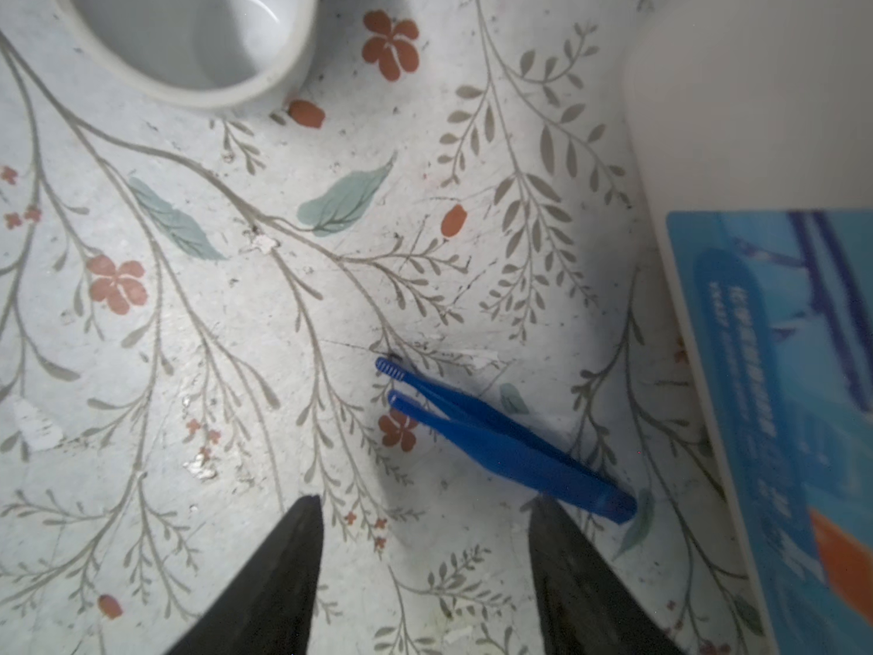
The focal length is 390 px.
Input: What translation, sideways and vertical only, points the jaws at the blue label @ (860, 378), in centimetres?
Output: Right by 8.1 centimeters, up by 4.1 centimeters
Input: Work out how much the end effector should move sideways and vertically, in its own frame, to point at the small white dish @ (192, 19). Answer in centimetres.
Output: Left by 5.8 centimeters, up by 10.1 centimeters
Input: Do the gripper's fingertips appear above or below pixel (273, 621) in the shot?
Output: Above
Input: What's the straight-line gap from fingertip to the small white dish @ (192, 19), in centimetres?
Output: 13.0 centimeters
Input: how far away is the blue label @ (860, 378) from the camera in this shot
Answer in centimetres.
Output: 7.3 centimeters
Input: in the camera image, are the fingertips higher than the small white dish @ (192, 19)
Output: No
